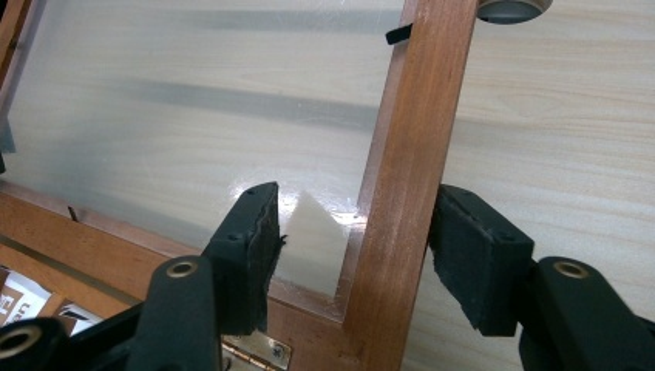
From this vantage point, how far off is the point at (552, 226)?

About 14.7 centimetres.

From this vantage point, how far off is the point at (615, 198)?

About 14.6 centimetres.

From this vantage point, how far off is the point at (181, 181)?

About 21.3 centimetres.

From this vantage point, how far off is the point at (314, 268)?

About 16.5 centimetres.

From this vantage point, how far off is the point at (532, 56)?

About 19.4 centimetres.

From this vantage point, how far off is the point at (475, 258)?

About 7.5 centimetres.

